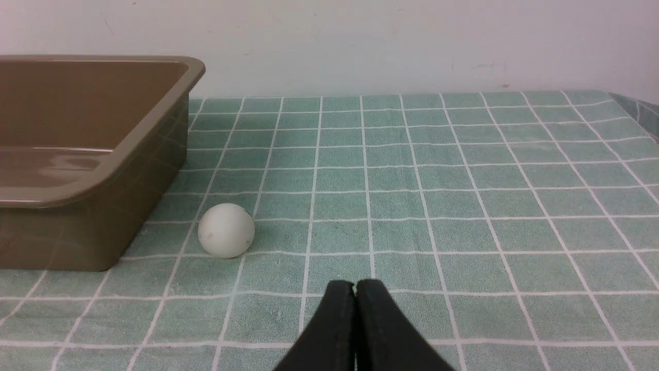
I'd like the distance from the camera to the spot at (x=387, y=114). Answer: About 54 cm.
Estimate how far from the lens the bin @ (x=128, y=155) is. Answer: About 31 cm.
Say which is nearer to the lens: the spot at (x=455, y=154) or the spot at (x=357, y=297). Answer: The nearer one is the spot at (x=357, y=297).
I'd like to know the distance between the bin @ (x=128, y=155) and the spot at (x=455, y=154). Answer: Straight line: 30 cm.
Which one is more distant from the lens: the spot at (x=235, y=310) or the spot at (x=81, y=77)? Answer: It's the spot at (x=81, y=77).
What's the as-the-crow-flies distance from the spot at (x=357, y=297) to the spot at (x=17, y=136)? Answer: My estimate is 52 cm.
